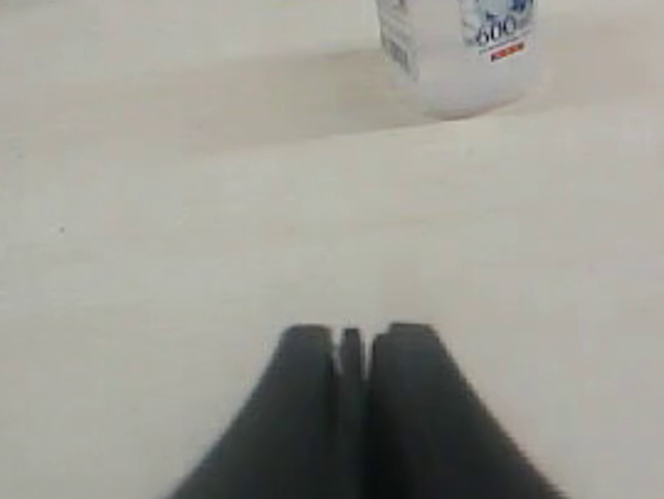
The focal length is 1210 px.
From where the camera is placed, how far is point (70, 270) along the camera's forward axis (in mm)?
471

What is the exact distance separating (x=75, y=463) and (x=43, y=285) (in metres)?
0.097

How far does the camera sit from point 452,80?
0.509m

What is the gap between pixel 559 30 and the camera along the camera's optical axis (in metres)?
0.569

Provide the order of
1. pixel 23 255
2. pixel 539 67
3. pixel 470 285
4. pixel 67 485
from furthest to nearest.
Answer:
pixel 539 67
pixel 23 255
pixel 470 285
pixel 67 485

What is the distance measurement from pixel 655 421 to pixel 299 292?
13.6 centimetres

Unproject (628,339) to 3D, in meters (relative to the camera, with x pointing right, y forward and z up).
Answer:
(0.097, 0.398, -0.029)

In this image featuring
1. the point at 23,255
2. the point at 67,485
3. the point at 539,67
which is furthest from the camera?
the point at 539,67

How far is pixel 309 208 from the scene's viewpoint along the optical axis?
0.482 metres

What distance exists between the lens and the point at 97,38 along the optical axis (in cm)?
62.9

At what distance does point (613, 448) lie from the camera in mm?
364

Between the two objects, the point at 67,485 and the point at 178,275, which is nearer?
the point at 67,485

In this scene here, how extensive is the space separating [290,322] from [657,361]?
0.125 meters

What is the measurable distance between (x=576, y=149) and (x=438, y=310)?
11.0 centimetres

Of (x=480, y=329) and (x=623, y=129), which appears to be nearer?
(x=480, y=329)

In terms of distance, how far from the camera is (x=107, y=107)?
1.866 feet

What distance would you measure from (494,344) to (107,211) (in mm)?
180

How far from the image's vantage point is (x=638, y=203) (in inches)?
17.93

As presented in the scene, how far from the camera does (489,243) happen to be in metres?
0.448

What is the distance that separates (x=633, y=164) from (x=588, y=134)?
0.090 feet

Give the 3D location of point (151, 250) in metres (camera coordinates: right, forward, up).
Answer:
(-0.070, 0.474, 0.000)

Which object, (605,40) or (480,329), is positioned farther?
(605,40)

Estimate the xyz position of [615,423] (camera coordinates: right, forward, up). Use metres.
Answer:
(0.086, 0.370, -0.052)
